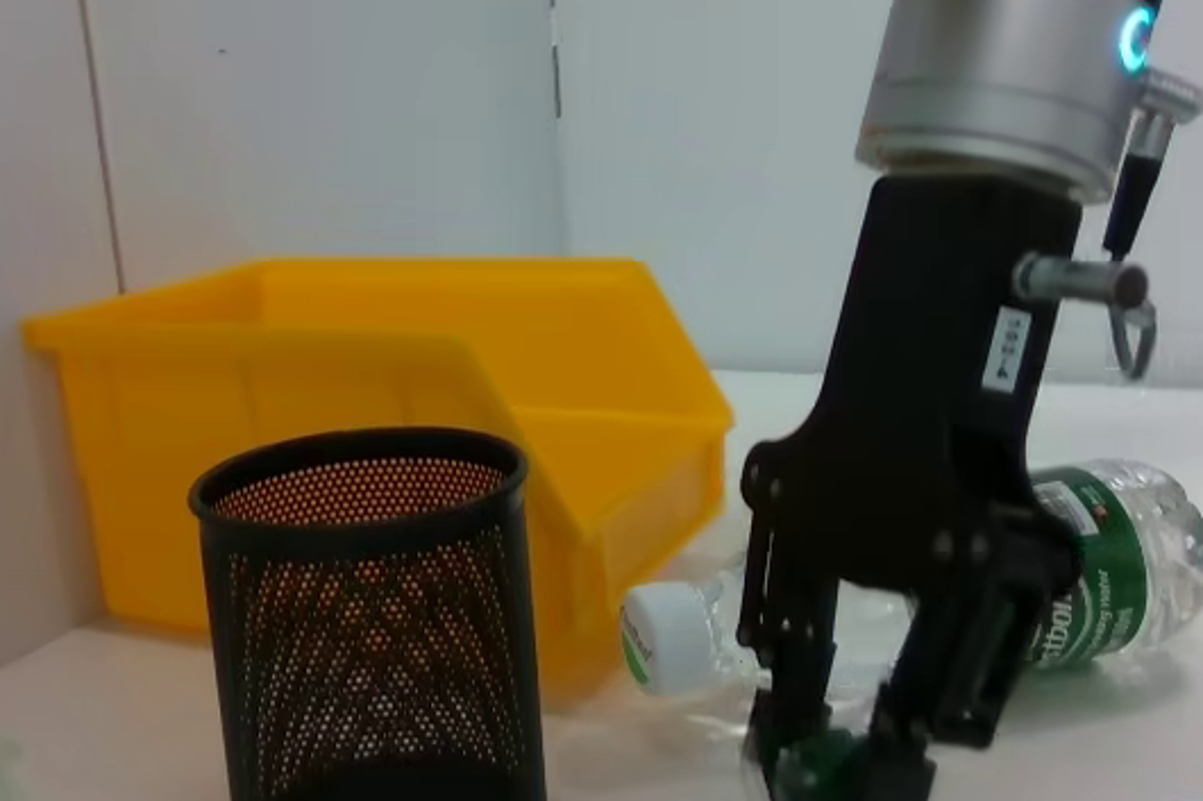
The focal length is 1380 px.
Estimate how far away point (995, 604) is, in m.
0.28
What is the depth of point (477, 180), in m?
0.78
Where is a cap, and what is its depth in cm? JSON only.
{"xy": [663, 636], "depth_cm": 37.8}
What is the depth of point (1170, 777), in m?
0.36
